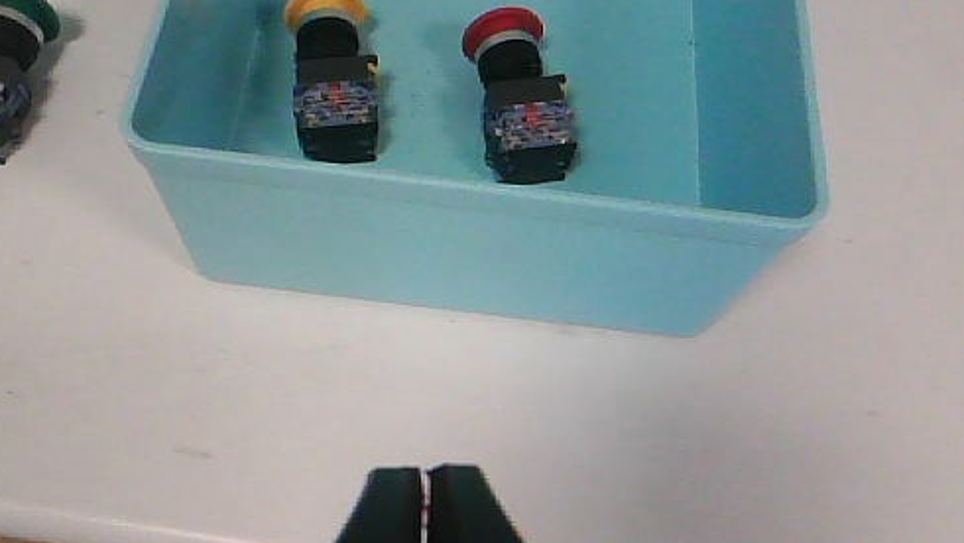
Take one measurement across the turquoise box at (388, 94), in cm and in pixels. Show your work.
True size ≈ 23.6 cm
Endpoints: (132, 94), (813, 94)
Size in the image = 813 - 132 = 681 px
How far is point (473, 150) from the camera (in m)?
0.448
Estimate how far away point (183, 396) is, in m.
0.382
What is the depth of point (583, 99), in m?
0.464
